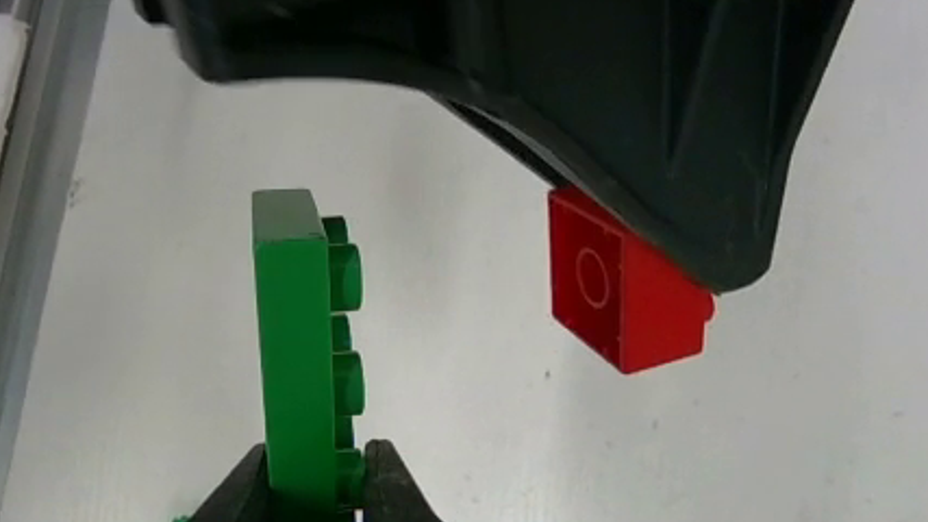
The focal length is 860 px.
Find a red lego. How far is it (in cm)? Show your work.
Location: (620, 292)
Opposite edges: (550, 239), (693, 354)
Size in pixels = √((693 - 550)² + (354 - 239)²) = 184 px
Actual size ≈ 3.9 cm
Distance from the camera = focal length × actual size / size in pixels = 860 × 3.9 / 184 = 18.2 cm
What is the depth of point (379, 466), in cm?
12.8
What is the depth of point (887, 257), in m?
0.365
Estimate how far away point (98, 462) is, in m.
0.355
